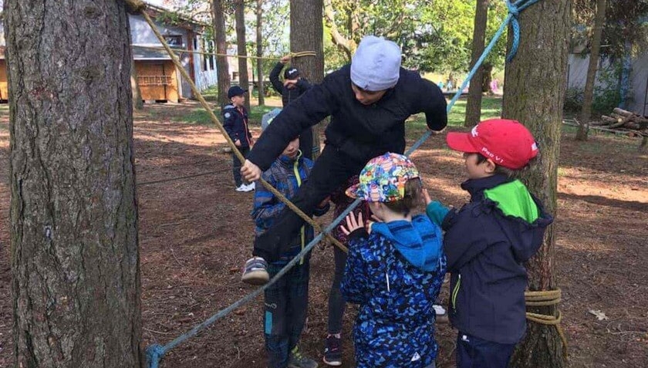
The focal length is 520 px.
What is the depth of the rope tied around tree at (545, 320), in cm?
250.4
